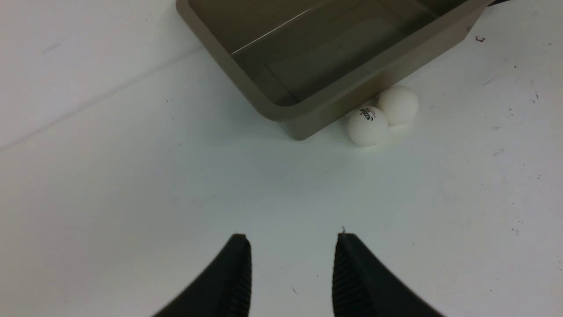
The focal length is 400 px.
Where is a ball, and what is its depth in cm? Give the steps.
Location: (399, 105)
Opposite edges: (389, 88), (410, 121)
Size in the image = √((410 - 389)² + (121 - 88)²) = 39 px
Real size ≈ 4.0 cm
Distance = focal length · real size / size in the image = 400 · 4.0 / 39 = 41.0 cm
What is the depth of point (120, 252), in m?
0.388
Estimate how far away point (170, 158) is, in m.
0.438
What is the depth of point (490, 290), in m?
0.326
